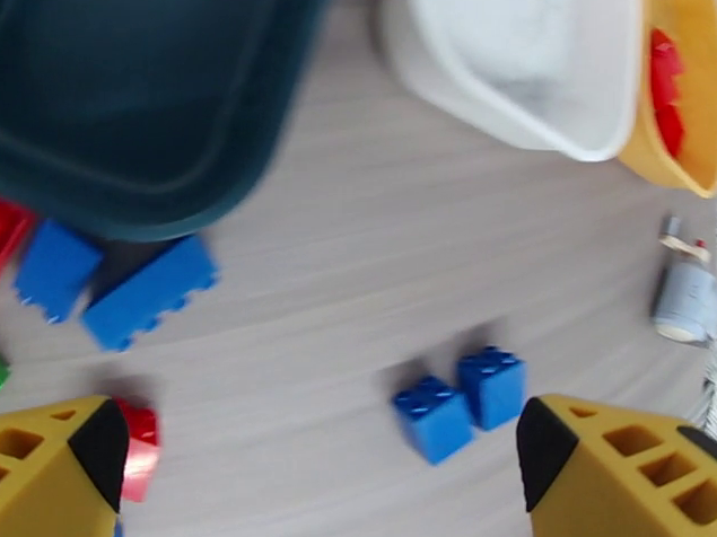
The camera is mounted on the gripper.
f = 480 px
Based on the photo, which is farther from the gripper's fingertips: the blue brick at pixel column 431, row 412 or the white bin at pixel column 513, row 23?
Options: the white bin | the blue brick

the white bin

In relation to the dark teal bin at pixel column 112, row 31, is the blue brick at pixel column 431, row 412 right or left in the image?
Options: left | right

right

To be placed on the dark teal bin at pixel column 112, row 31, does the blue brick at pixel column 431, row 412 have to go down or up in the frame?
Options: down | up

up

Would advancing the gripper 400mm along its pointing direction carry the fingertips beyond the point level with the dark teal bin at pixel column 112, row 31?
Options: No | Yes

Yes

